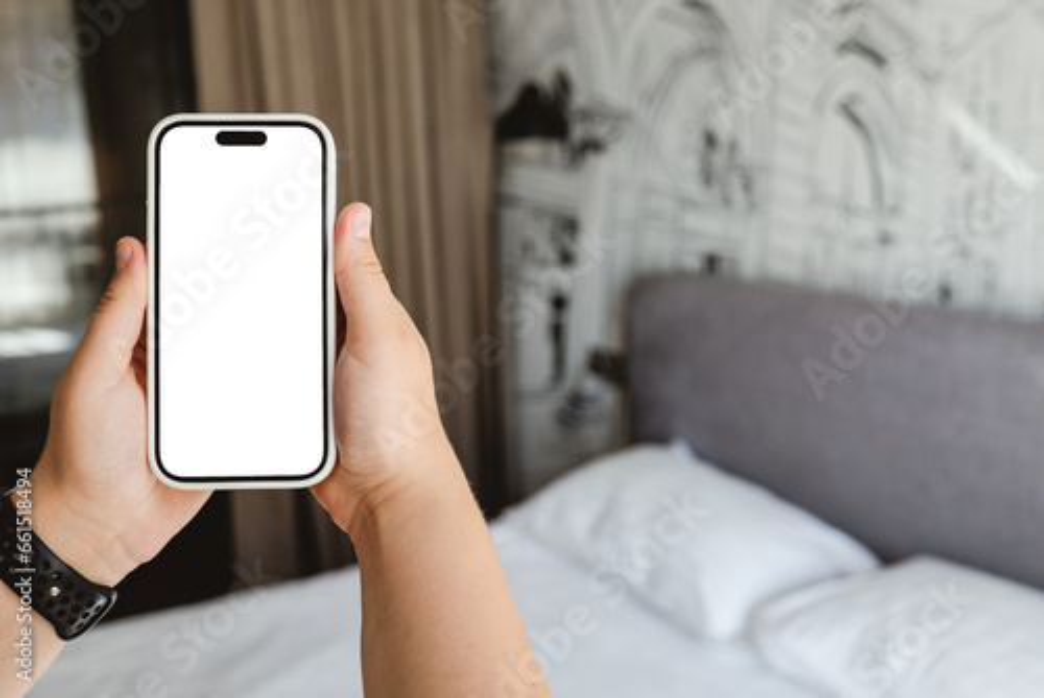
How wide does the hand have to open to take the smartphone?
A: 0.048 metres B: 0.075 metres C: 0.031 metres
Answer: B: 0.075 metres
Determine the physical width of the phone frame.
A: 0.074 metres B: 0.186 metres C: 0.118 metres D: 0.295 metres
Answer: A: 0.074 metres
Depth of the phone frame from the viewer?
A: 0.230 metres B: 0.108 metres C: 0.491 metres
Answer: C: 0.491 metres
